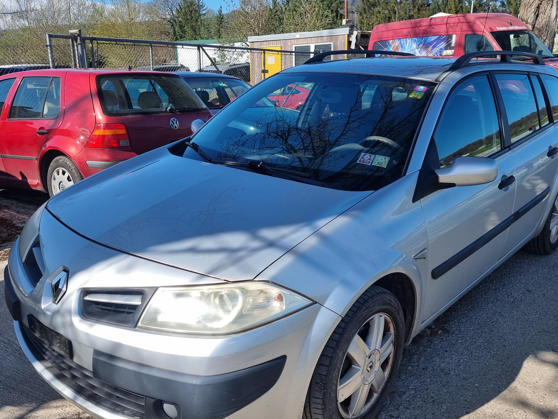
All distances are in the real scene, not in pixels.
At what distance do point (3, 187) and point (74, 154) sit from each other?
99.3 inches

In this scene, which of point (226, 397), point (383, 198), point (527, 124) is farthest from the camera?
point (527, 124)

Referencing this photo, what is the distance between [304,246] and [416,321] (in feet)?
3.14

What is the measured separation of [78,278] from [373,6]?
61.2 meters

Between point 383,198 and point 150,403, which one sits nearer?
point 150,403

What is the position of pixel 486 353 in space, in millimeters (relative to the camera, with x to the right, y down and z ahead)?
(1234, 855, 3180)

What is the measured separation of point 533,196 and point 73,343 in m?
3.29

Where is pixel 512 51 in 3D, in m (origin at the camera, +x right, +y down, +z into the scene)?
(1.75, -1.18, 4.04)

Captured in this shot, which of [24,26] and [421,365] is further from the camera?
[24,26]

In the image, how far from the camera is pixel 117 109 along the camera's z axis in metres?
5.61

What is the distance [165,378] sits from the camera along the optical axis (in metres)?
1.92

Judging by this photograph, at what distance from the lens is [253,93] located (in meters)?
3.74

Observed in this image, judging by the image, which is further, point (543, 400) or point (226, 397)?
point (543, 400)

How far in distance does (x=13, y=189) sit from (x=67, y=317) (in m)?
5.82

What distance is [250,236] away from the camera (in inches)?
86.7

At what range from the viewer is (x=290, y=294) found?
2.02 metres

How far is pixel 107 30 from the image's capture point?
3685 cm

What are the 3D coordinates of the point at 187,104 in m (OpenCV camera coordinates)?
(-1.05, -1.21, 6.29)

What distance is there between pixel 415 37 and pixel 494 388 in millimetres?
13348

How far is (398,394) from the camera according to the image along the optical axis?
280cm

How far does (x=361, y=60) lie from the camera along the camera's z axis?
3731 millimetres

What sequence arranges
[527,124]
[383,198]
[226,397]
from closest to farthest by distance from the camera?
[226,397], [383,198], [527,124]

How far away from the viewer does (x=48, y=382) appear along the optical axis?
89.0 inches
